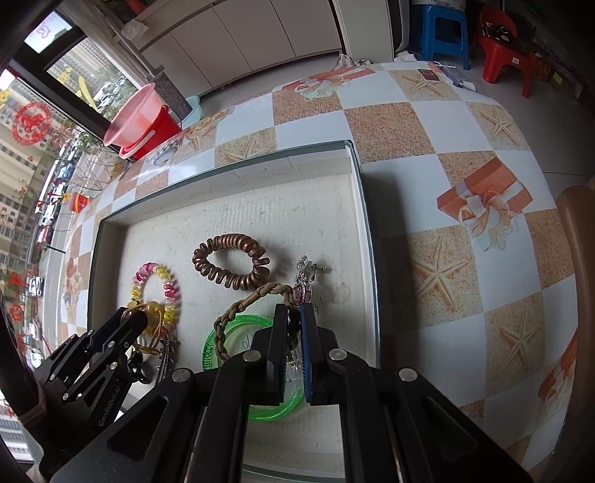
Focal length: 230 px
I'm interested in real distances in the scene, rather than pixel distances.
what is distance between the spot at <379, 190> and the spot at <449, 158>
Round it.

about 7 cm

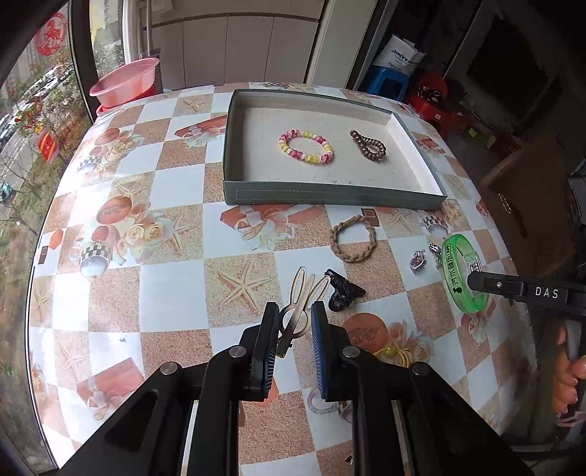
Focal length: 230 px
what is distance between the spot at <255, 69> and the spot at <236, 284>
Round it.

about 164 cm

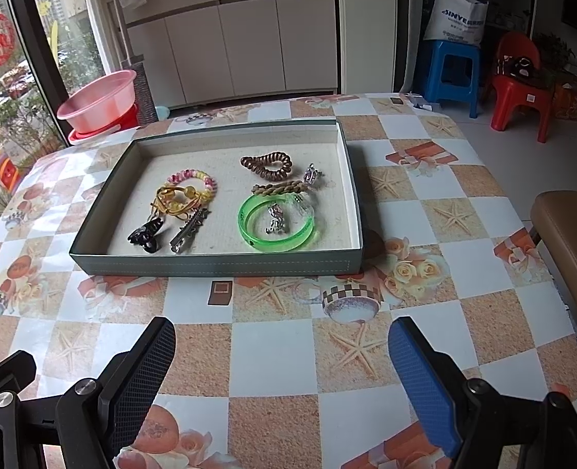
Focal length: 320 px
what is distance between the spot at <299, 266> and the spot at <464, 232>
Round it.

about 18 cm

